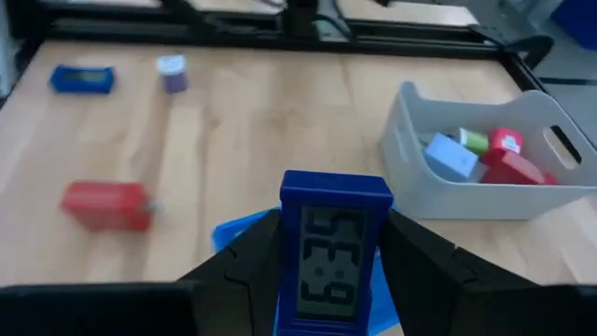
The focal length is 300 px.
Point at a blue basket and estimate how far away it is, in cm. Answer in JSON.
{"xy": [384, 316], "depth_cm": 21.6}
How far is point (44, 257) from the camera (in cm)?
25.6
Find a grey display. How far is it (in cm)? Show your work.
Position in the image: (332, 225)
Opposite edges: (298, 261), (361, 265)
Span in pixels = √((361 - 298)² + (265 - 261)²) = 63 px
Real span ≈ 2.1 cm
Depth = focal length × real span / span in pixels = 300 × 2.1 / 63 = 10.0 cm
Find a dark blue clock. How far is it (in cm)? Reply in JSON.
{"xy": [337, 204], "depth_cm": 9.2}
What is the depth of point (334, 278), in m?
0.100
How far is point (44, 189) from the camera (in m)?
0.291
